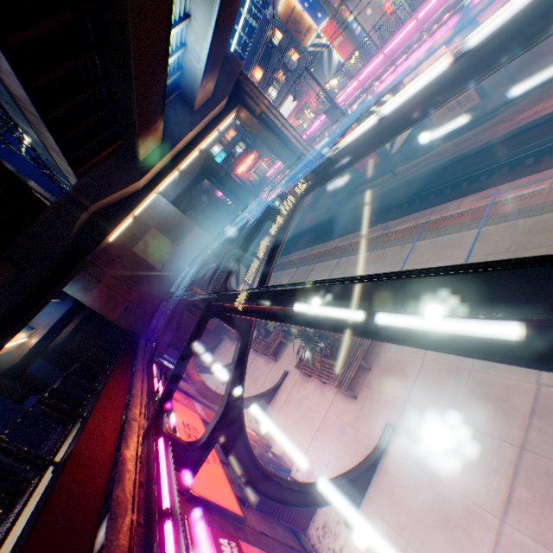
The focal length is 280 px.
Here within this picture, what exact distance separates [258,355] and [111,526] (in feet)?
49.5

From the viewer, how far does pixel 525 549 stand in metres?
5.06

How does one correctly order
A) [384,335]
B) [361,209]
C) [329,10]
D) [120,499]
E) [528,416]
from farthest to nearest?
[329,10] > [361,209] > [528,416] > [120,499] > [384,335]

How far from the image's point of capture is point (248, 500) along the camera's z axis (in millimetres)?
8117

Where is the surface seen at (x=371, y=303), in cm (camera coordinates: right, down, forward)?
(63, 18, 182)

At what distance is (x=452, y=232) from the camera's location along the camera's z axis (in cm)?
1220

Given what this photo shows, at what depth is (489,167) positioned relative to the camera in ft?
50.6

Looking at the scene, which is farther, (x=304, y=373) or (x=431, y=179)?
(x=431, y=179)

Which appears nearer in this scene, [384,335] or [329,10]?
[384,335]

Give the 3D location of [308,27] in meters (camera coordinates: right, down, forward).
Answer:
(3.53, -27.19, 30.16)

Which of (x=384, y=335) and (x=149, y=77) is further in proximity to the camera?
(x=149, y=77)

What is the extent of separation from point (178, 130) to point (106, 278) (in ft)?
49.0

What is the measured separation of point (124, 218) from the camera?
18.5 meters

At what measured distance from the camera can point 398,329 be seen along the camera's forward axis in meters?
2.03

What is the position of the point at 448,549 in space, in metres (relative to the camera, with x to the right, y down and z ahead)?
(3.62, 5.76, 5.84)

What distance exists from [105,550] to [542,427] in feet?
27.3

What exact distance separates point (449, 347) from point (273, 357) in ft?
51.0

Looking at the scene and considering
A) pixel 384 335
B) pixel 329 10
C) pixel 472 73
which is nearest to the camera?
pixel 384 335

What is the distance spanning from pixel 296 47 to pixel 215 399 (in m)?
38.8

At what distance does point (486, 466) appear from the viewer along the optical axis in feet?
20.4

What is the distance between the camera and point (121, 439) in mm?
6688

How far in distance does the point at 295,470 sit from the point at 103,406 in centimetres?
702

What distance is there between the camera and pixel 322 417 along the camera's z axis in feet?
35.8
